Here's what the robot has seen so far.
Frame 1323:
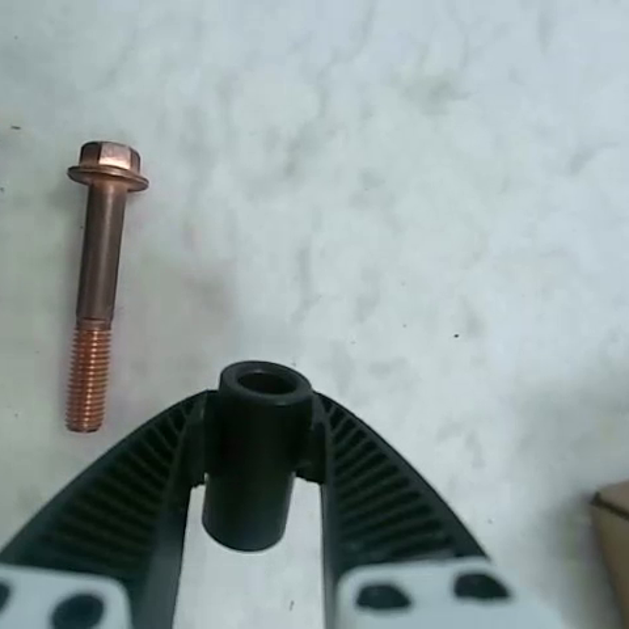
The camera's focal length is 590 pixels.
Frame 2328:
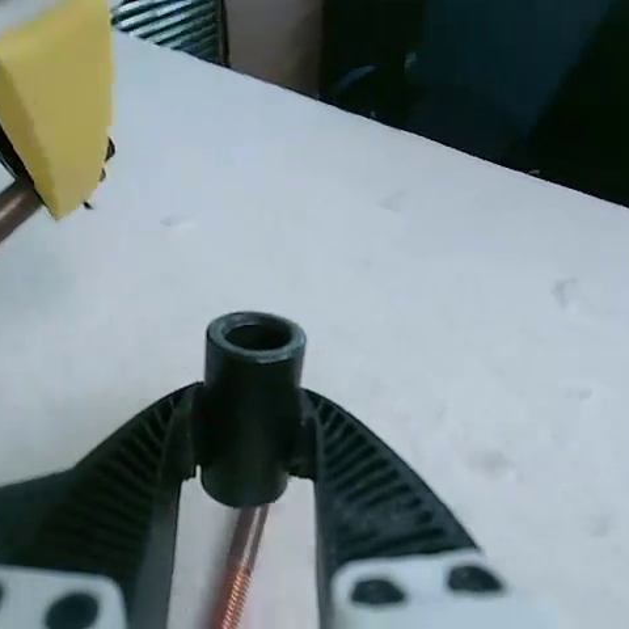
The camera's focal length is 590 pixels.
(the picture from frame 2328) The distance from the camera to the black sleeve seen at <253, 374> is 11.9 centimetres.
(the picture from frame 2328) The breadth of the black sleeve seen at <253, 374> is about 2.2 centimetres.
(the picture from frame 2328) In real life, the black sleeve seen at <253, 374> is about 4.4 centimetres long.
